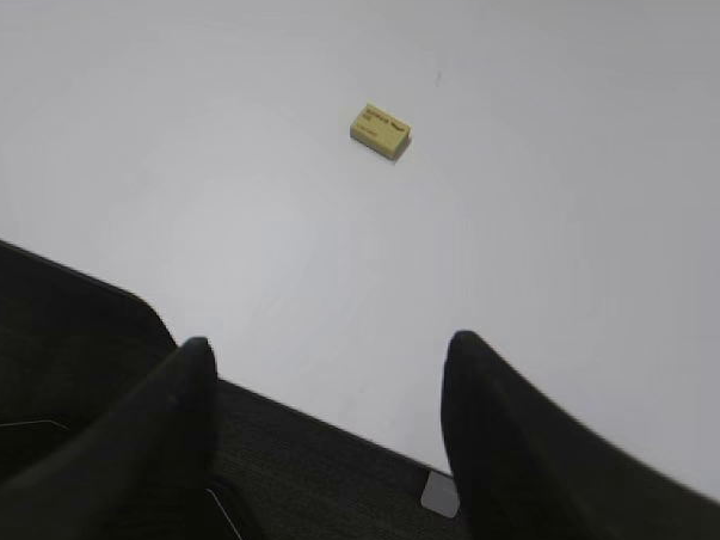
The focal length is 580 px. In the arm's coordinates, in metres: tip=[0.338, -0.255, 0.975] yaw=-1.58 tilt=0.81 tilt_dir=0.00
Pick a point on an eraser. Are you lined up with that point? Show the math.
Eraser: pixel (383, 134)
Spot straight below the gripper: (332, 477)
Error right in the picture: about 0.033 m
Error up in the picture: about 0.179 m
Picture right, in the arm's axes = (cos(yaw), sin(yaw)) = (cos(-1.58), sin(-1.58)) = (-0.009, -1.000)
Picture up, in the arm's axes = (-sin(yaw), cos(yaw)) = (1.000, -0.009)
Move = error right * picture right + error up * picture up = 0.033 * (-0.009, -1.000) + 0.179 * (1.000, -0.009) = (0.179, -0.035) m
Target = tip + move = (0.338, -0.255) + (0.179, -0.035) = (0.517, -0.290) m
Length of the move = sqrt(0.179^2 + (-0.035)^2) = 0.182 m
Lined up (within 0.02 m)? 0.182 >= 0.02, so no
